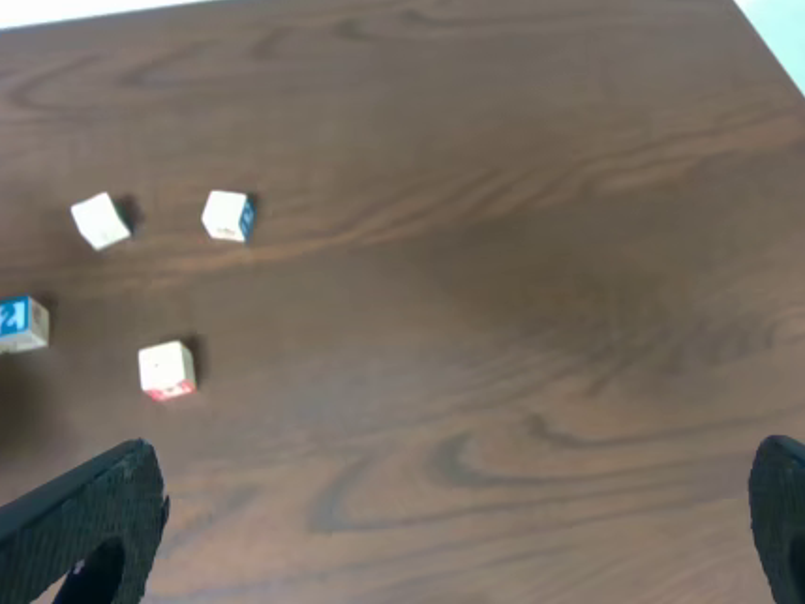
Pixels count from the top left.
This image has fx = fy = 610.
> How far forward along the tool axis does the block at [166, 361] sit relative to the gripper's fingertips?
30.2 centimetres along the approach axis.
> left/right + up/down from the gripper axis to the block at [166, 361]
Move 20.8 centimetres to the left and 17.9 centimetres down.
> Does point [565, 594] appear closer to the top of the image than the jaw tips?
No.
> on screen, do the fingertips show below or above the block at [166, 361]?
The fingertips appear below the block at [166, 361] in the photo.
